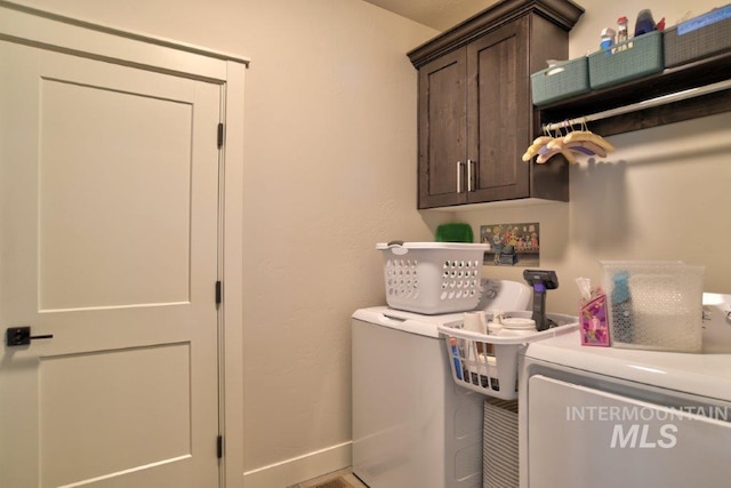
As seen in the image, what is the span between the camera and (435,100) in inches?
93.7

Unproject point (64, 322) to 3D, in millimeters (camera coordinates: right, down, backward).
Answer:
(-1202, 315, -1557)

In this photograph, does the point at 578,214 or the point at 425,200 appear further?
the point at 425,200

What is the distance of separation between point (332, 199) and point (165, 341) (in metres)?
1.09

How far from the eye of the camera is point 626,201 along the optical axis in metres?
1.78

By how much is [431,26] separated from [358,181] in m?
1.23

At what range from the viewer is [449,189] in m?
2.28

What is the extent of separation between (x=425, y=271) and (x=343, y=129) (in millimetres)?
983

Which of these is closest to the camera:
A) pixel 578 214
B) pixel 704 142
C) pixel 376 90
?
pixel 704 142

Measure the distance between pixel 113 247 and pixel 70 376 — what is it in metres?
0.54

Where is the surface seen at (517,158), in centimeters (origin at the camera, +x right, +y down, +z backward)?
(74, -41, -189)

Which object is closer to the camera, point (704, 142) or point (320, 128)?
point (704, 142)

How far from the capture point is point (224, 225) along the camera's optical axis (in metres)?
1.87

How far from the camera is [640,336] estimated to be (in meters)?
1.19

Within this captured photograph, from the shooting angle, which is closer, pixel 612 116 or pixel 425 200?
pixel 612 116

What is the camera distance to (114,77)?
1648 millimetres

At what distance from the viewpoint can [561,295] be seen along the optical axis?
6.64ft

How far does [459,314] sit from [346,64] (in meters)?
1.54

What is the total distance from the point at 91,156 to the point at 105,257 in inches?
16.7

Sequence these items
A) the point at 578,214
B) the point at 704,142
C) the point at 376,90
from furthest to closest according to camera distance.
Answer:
the point at 376,90, the point at 578,214, the point at 704,142

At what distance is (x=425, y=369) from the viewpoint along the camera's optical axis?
1.62 m

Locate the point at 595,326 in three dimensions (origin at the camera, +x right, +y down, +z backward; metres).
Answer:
(0.74, 0.27, -1.26)

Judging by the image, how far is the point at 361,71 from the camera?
233cm
